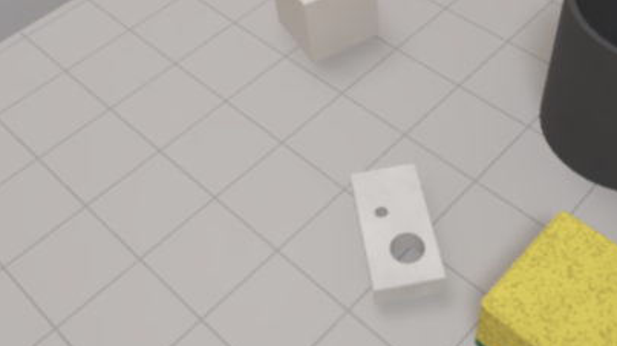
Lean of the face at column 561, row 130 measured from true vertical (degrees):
0 deg
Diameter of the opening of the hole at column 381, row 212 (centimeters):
0.6 centimetres
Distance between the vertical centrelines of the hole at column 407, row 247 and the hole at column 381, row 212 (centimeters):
2.2 centimetres
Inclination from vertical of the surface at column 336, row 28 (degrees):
0 deg
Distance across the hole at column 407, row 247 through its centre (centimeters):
1.6 centimetres
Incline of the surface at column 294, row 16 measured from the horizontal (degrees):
90 deg
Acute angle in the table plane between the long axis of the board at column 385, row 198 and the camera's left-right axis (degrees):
83 deg
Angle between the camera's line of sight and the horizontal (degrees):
53 deg
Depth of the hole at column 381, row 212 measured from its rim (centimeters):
0.8 centimetres
